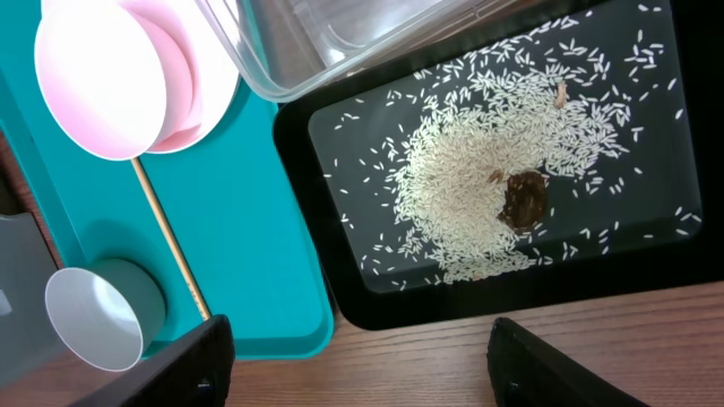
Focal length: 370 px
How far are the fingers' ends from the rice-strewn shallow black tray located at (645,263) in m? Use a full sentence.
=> The rice-strewn shallow black tray lies roughly 0.251m from the fingertips.
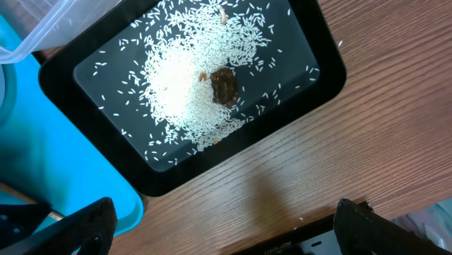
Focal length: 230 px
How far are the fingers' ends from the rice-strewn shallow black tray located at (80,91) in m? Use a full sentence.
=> The rice-strewn shallow black tray lies roughly 0.250m from the fingertips.
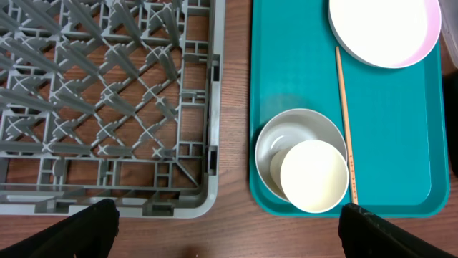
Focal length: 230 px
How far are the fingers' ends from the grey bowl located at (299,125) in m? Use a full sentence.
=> The grey bowl lies roughly 0.252m from the fingertips.
